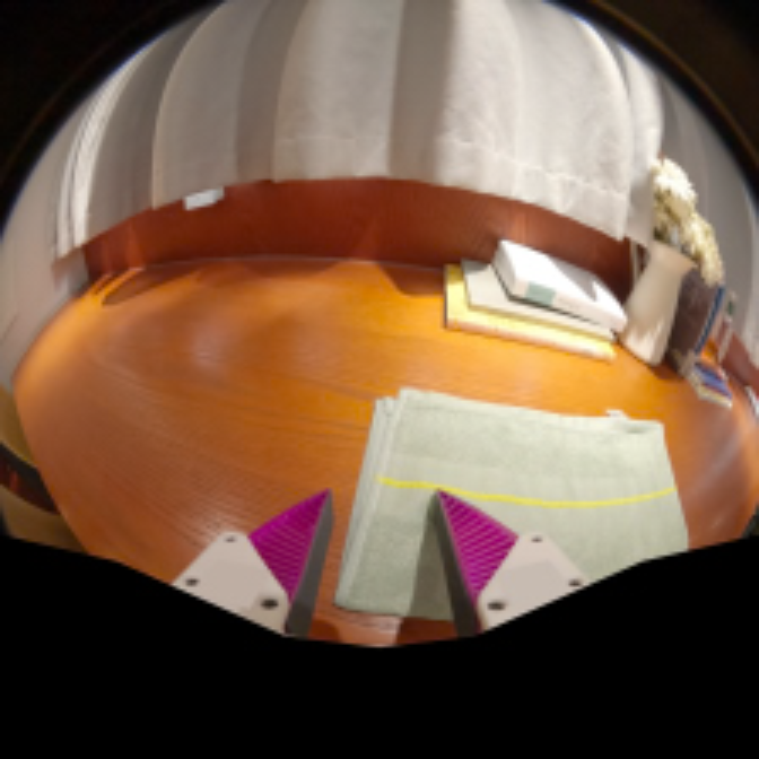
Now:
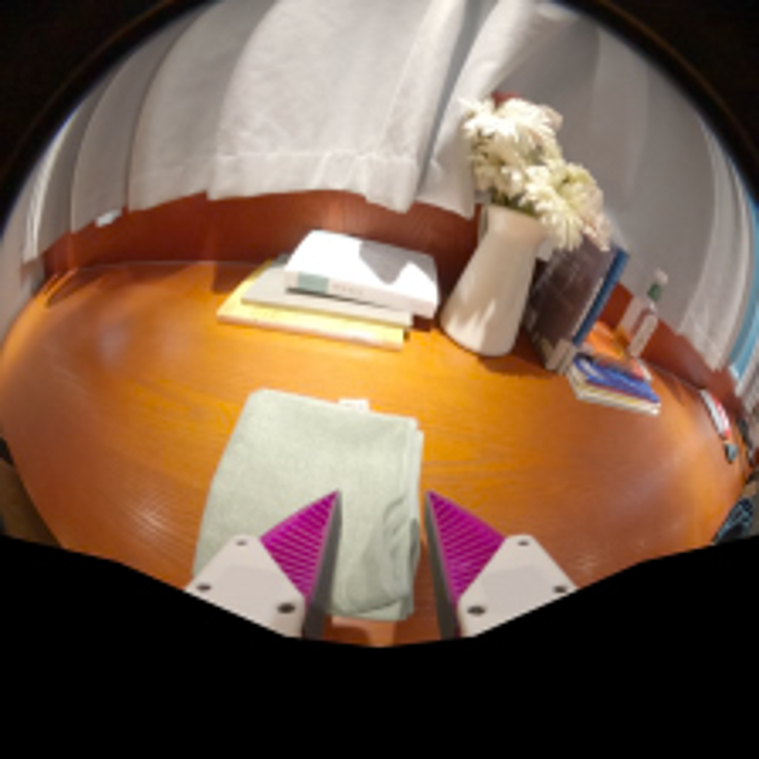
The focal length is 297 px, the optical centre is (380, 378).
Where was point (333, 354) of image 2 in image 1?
[574, 365]
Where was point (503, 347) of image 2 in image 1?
[659, 357]
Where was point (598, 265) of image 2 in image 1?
[711, 292]
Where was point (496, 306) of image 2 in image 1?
[663, 325]
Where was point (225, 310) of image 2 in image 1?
[454, 314]
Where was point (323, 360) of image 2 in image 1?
[572, 372]
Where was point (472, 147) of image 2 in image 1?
[655, 196]
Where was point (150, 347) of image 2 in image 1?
[366, 354]
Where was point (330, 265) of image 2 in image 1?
[549, 278]
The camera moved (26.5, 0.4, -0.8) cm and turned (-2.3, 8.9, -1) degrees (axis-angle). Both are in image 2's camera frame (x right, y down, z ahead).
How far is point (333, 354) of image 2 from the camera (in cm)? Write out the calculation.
In image 1: (574, 365)
Lens distortion: too large to triangulate
Estimated depth ≈ 37.7 cm
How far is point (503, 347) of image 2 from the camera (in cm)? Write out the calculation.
In image 1: (659, 357)
Lens distortion: too large to triangulate
Estimated depth ≈ 42.4 cm
